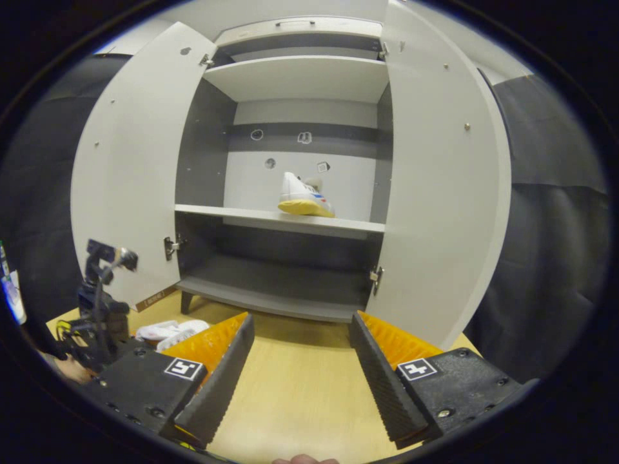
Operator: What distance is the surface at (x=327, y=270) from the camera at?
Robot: 0.600m
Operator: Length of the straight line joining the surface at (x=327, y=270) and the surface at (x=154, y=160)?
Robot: 0.557m
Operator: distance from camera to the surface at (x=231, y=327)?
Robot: 0.118m
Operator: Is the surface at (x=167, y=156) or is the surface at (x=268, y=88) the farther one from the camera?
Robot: the surface at (x=268, y=88)
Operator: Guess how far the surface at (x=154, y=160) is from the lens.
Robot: 0.309m
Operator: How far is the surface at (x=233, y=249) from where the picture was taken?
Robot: 0.664m
